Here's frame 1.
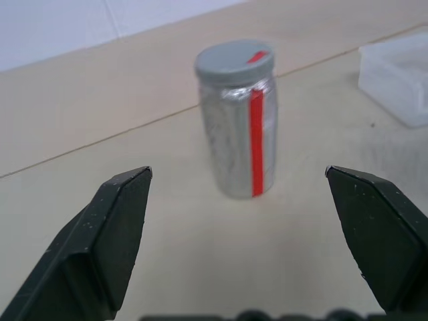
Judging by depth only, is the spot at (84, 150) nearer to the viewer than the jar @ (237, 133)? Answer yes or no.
No.

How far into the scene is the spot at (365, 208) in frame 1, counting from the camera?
It's 3.1 inches away.

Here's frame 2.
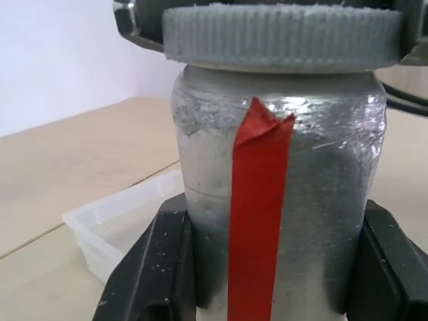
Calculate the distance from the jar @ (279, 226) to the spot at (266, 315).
0.8 inches or so.

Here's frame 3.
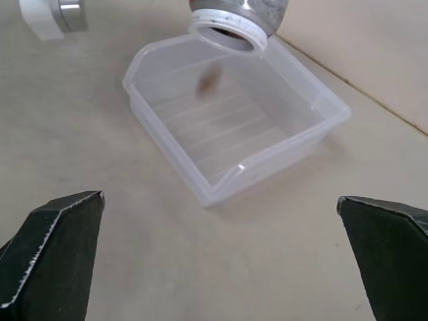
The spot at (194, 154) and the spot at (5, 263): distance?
7.5 inches

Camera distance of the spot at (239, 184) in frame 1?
It's roughly 8.4 inches from the lens.

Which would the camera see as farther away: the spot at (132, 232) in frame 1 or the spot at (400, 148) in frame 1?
The spot at (400, 148) in frame 1 is deeper.

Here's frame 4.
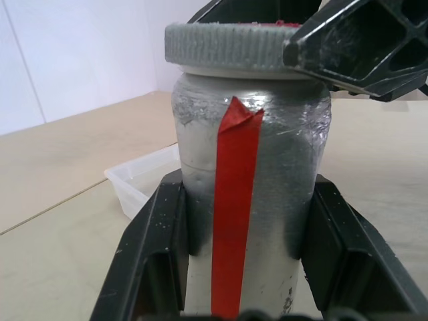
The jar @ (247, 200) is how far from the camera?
It's roughly 2.6 inches from the lens.

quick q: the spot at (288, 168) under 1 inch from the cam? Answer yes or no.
No.

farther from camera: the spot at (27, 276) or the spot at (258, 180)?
That would be the spot at (27, 276).

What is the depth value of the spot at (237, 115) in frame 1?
I'd estimate 6.9 inches.

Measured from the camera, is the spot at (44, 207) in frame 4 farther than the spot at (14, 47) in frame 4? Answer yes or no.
No.

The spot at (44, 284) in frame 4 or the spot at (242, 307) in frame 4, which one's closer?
The spot at (242, 307) in frame 4, it seems.

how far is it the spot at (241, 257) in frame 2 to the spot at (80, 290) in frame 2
approx 8.0 inches

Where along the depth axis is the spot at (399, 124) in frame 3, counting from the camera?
Roughly 12.9 inches from the viewpoint.

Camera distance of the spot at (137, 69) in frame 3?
About 9.3 inches.

